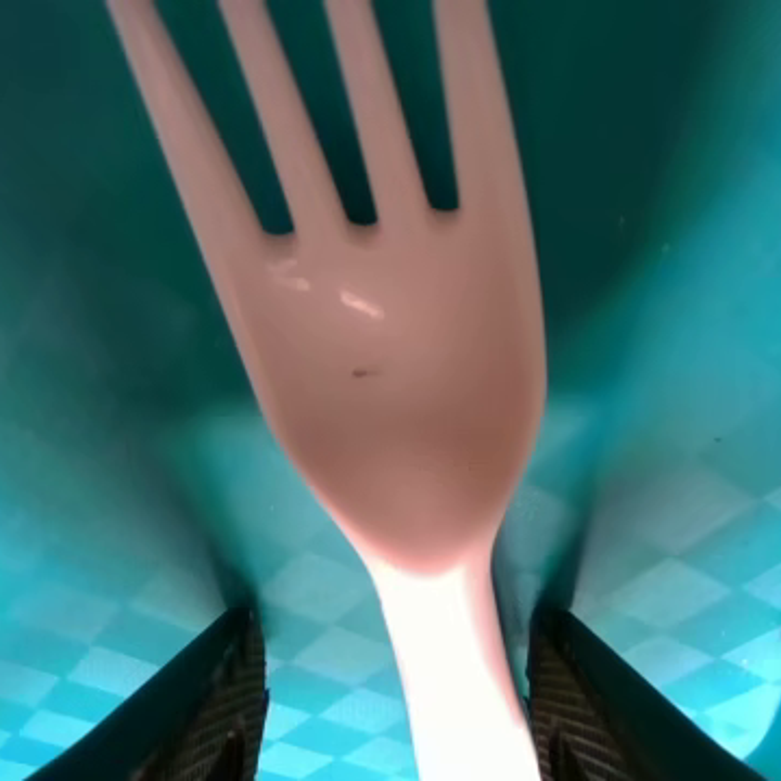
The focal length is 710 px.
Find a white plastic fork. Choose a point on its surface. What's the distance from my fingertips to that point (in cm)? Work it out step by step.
Where the fingertips would meet: at (393, 645), depth: about 9.5 cm
White plastic fork: at (385, 313), depth: about 5.9 cm
Ahead = object depth - fingertip depth = 5.9 - 9.5 = -3.6 cm
Right of the fingertips: about -0.1 cm
Down from the fingertips: about -4.1 cm
Distance = sqrt(ahead^2 + right^2 + down^2) = sqrt((-3.6)^2 + (-0.1)^2 + (-4.1)^2) = 5.5 cm
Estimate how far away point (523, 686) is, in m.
0.102
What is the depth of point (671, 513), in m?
0.082
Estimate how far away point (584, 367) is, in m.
0.068
